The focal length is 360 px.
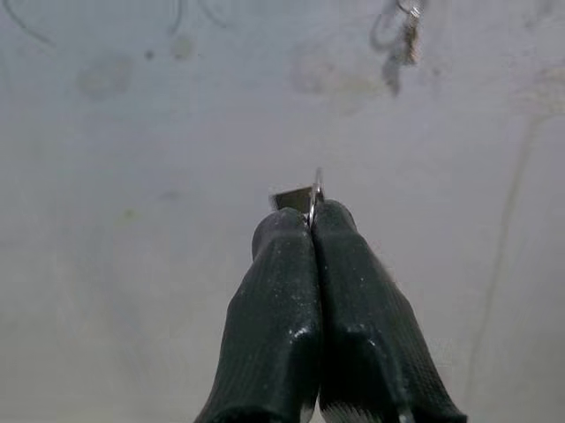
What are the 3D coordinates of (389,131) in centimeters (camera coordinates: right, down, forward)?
(12.8, -8.8, 42.7)

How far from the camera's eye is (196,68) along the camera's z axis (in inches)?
17.14

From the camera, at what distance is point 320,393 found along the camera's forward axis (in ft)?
0.217

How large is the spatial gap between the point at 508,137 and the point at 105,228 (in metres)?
0.569

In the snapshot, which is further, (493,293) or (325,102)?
(493,293)

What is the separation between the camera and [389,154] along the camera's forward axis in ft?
1.444

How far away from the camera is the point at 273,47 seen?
404mm

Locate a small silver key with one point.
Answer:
(298, 197)

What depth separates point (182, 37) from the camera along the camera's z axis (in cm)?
42.4

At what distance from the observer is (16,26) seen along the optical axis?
442mm

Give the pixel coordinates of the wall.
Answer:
(132, 265)

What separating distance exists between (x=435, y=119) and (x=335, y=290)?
16.05 inches

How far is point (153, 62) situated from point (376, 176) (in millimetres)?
314

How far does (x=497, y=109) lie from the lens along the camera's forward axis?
15.95 inches

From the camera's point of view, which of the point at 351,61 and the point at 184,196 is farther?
the point at 184,196

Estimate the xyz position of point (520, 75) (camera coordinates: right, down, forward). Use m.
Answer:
(0.259, -0.141, 0.386)

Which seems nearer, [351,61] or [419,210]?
[351,61]

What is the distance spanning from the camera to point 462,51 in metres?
0.379

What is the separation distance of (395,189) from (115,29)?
399 millimetres
